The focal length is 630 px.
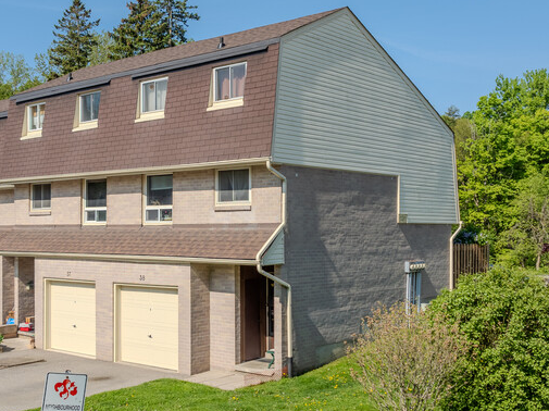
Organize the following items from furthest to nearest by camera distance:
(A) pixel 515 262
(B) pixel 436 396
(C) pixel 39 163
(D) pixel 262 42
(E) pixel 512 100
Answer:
1. (E) pixel 512 100
2. (A) pixel 515 262
3. (C) pixel 39 163
4. (D) pixel 262 42
5. (B) pixel 436 396

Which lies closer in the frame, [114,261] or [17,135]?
[114,261]

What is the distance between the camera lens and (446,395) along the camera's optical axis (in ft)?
34.1

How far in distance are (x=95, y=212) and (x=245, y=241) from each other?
727 centimetres

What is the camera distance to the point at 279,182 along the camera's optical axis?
55.5 ft

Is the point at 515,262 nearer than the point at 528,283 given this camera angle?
No

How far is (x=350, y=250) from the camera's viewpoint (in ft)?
64.3

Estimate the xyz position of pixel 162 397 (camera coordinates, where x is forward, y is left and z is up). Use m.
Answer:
(14.23, 2.59, -4.42)

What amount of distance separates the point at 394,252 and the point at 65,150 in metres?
11.9

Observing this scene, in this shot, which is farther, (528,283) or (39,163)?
(39,163)

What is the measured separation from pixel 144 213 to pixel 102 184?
7.66ft

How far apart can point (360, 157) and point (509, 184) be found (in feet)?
85.2

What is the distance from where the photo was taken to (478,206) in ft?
145

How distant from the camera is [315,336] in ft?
58.5

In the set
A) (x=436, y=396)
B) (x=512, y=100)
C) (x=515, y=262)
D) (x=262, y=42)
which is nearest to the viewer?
(x=436, y=396)

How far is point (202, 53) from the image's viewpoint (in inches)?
740

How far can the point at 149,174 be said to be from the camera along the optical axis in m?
19.6

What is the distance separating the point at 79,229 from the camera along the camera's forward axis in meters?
21.3

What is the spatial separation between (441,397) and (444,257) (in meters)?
15.5

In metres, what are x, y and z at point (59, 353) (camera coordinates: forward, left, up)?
(20.50, 7.25, -4.99)

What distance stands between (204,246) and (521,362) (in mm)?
9061

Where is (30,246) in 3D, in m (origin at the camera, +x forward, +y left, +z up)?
(21.54, 8.63, -1.44)

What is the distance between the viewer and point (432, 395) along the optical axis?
34.0 feet
